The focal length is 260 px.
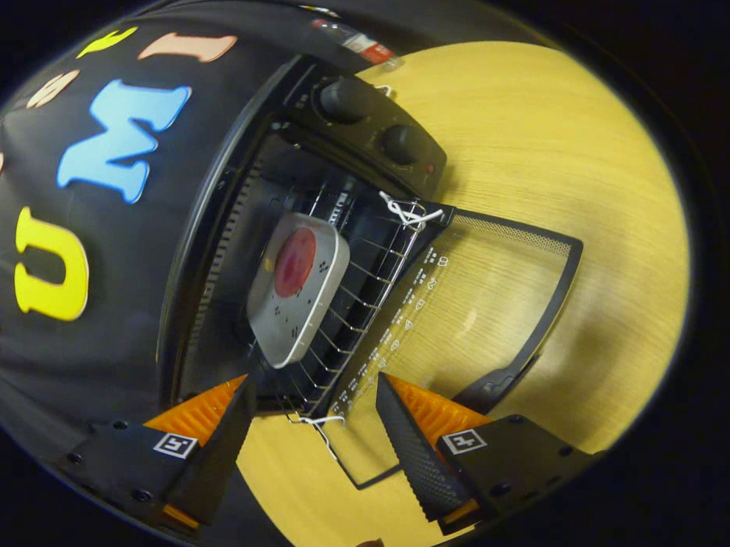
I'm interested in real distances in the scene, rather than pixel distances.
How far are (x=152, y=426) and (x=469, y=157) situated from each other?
0.329 meters

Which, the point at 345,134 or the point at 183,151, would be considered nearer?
the point at 345,134

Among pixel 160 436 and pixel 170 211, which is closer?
pixel 160 436

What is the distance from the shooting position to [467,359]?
0.177 metres

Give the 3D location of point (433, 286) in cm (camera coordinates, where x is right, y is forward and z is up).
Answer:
(5.9, 21.4, -1.2)

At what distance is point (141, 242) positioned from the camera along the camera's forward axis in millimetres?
445

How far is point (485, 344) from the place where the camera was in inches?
6.76

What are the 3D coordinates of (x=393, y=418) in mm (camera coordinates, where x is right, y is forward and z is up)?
(18, 108, -82)

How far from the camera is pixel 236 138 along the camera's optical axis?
0.114m

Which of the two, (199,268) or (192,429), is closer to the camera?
(192,429)

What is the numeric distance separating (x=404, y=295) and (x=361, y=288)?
1.58 inches

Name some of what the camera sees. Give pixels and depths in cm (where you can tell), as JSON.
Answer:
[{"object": "white square plate", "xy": [300, 298], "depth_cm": 19.3}, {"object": "door handle", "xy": [500, 380], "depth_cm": 11.8}, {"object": "black toaster oven", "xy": [249, 146], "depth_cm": 12.0}, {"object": "wire rack", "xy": [359, 302]}]

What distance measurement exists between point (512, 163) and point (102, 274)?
32.56 inches

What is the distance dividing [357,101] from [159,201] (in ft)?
1.904

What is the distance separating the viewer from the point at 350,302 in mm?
238

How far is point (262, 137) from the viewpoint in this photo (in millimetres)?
122

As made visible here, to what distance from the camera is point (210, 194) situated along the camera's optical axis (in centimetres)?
11.9

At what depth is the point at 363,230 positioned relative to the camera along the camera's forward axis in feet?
0.848
